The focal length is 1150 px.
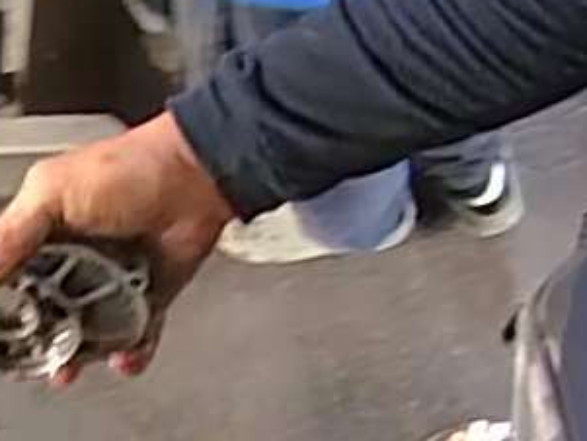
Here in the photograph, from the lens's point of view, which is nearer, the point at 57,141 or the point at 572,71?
the point at 572,71

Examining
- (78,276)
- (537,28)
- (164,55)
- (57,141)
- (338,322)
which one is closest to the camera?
(537,28)

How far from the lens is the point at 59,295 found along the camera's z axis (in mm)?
554

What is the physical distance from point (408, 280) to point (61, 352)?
103.5cm

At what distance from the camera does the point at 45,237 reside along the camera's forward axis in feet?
1.766

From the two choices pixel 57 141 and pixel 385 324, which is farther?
pixel 385 324

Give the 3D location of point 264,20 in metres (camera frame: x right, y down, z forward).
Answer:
(-0.021, -0.144, 0.835)

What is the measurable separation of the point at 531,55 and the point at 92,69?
137.8 centimetres

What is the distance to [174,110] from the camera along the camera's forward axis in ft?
1.822

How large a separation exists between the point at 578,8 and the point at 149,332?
0.864 feet

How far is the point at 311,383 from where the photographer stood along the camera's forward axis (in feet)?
4.889

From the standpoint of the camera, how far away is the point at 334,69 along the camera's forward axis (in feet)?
1.741

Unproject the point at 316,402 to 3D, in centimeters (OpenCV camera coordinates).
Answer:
(3.0, 23.5, 148.2)

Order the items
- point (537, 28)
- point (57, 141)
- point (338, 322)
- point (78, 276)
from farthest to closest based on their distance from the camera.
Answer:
point (338, 322) > point (57, 141) > point (78, 276) > point (537, 28)

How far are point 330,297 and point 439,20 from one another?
1.065m

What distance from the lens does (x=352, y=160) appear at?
0.550 m

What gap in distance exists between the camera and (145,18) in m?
1.514

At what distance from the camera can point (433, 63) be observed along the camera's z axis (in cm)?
51.2

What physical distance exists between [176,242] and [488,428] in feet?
3.134

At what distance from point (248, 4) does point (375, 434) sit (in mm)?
791

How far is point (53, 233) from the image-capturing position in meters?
0.541

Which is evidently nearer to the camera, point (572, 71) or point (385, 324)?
point (572, 71)

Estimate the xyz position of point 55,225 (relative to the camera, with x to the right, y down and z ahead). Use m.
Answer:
(-0.112, 0.002, 0.536)
